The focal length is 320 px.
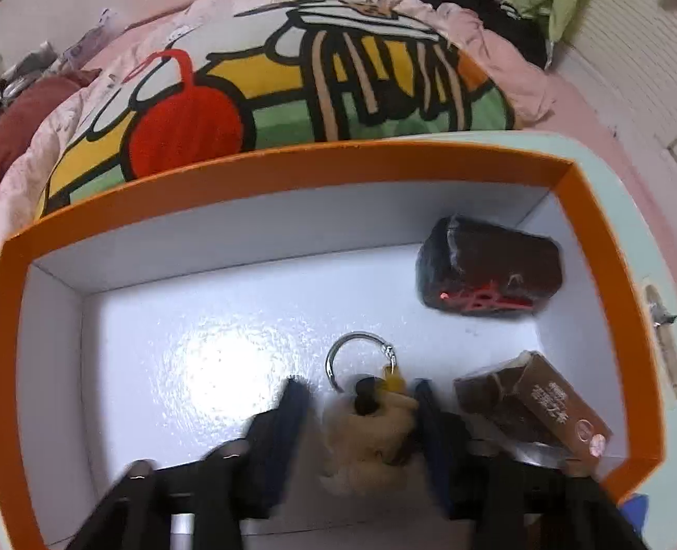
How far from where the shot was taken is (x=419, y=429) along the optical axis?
0.316ft

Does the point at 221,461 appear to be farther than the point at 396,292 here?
No

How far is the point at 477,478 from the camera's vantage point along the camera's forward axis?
0.06 m

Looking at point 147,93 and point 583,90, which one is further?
point 583,90

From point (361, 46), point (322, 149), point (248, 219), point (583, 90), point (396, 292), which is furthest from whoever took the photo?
point (583, 90)

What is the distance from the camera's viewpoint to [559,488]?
5.4 centimetres

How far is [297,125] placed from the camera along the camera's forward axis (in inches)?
6.46

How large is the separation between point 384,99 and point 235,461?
0.19 meters

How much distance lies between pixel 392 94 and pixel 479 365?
0.531 feet

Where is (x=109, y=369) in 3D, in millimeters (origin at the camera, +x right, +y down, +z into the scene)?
(-113, 43, 122)

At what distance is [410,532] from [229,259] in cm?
14.5

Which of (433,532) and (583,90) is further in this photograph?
(583,90)

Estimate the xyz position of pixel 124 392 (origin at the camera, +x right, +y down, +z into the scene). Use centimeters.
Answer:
(-10.2, 5.2, 11.9)

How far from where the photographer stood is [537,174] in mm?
108

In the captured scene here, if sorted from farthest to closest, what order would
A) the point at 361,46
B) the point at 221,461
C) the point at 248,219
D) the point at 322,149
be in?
the point at 361,46
the point at 248,219
the point at 322,149
the point at 221,461

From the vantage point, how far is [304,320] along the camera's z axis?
0.446ft

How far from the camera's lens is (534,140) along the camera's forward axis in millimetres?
199

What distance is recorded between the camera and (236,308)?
0.449ft

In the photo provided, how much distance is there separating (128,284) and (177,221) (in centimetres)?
5.9

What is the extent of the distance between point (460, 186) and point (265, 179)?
0.07 metres

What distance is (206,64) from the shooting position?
0.15m

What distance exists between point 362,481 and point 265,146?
0.539 feet

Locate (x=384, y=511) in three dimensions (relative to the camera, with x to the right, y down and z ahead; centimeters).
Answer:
(1.8, 9.8, 10.6)
